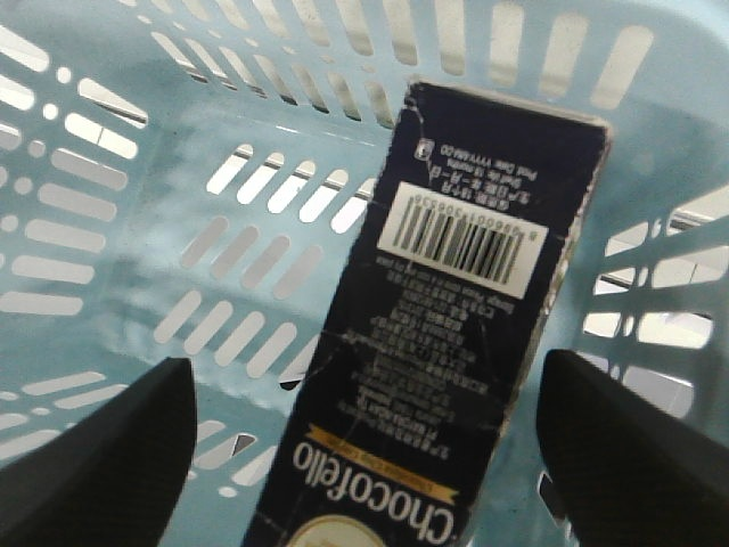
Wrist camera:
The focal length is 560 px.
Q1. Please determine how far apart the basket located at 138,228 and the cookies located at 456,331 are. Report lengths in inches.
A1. approximately 9.7 inches

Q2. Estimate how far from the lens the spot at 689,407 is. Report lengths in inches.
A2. approximately 5.1 inches

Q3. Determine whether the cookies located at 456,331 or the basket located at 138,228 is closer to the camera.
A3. the cookies

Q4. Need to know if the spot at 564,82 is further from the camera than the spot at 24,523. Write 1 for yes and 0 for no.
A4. 1

